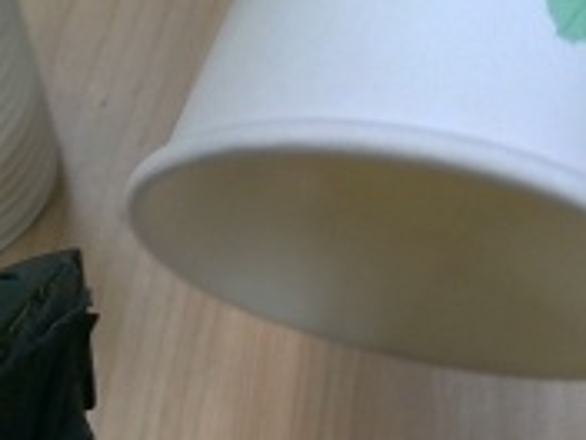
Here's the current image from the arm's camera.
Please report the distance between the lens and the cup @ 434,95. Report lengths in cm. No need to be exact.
6 cm
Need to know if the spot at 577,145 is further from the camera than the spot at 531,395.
nope
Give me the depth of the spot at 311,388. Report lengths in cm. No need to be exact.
19 cm
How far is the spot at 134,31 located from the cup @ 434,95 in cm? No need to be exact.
19 cm
